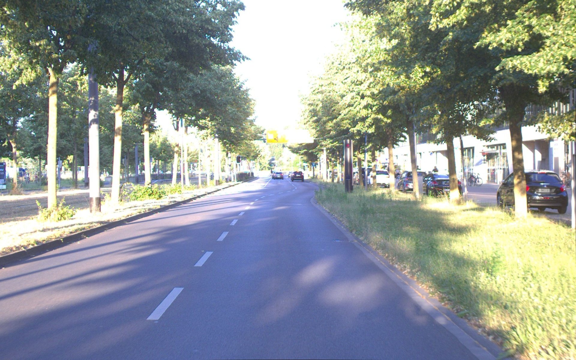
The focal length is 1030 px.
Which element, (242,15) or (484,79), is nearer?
(484,79)

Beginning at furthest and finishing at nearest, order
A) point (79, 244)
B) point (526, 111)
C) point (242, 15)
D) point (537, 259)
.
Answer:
point (242, 15) → point (526, 111) → point (79, 244) → point (537, 259)

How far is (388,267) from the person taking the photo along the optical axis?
638 inches

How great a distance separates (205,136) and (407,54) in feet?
171

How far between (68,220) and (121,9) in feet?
18.1

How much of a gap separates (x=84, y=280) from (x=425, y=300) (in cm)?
467

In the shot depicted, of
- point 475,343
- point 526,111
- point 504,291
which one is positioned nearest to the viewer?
point 475,343

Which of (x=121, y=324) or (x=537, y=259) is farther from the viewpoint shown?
(x=537, y=259)

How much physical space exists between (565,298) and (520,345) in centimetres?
260

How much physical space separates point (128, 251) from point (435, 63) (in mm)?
9323

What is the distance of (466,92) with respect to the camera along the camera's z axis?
90.0 ft

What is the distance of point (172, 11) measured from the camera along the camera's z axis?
994 inches

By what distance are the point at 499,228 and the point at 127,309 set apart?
1437 cm

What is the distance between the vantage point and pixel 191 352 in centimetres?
852

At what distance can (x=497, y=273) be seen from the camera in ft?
41.5

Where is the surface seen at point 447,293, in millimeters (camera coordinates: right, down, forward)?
(1883, 1361, 12026)

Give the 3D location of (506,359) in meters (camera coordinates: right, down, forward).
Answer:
(1.76, 1.45, 8.20)

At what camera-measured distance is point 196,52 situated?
3660cm

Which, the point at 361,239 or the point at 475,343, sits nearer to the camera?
the point at 475,343

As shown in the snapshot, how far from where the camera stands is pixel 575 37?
537 inches

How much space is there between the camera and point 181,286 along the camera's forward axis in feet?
43.3

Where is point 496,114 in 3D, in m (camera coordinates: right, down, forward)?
(5.06, -1.47, 24.74)

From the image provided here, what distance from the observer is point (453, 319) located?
10471mm
